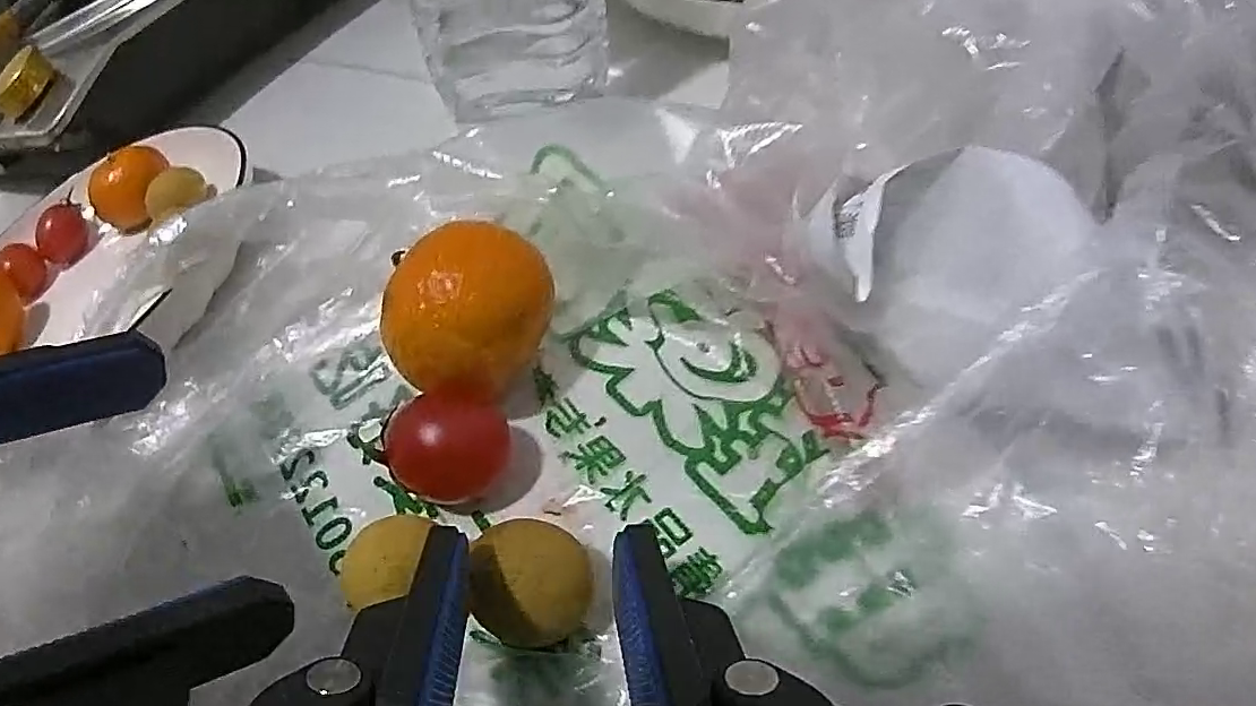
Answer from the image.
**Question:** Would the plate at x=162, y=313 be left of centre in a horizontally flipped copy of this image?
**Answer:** No

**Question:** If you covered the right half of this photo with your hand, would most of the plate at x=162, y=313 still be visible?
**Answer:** Yes

